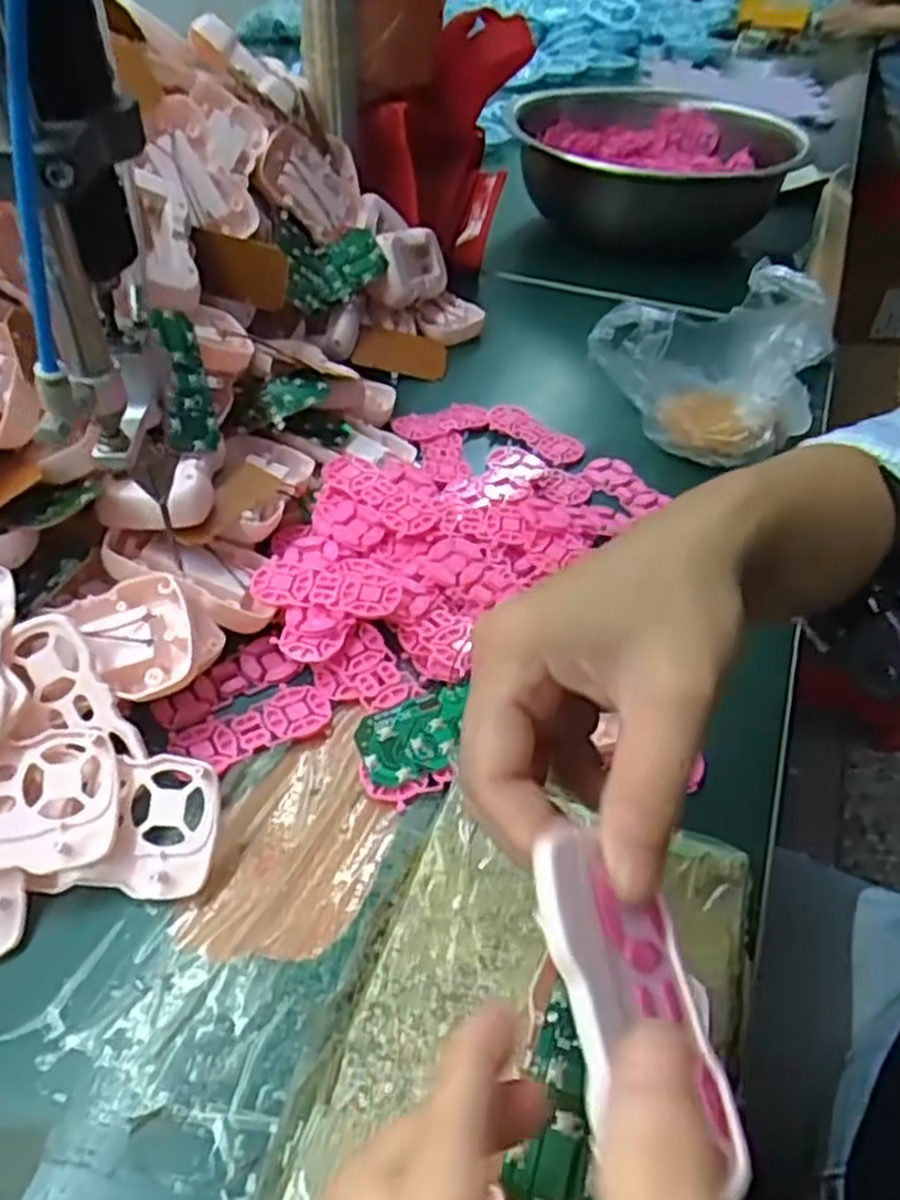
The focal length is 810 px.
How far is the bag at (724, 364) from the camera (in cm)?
56.2
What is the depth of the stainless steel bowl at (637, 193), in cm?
84.7
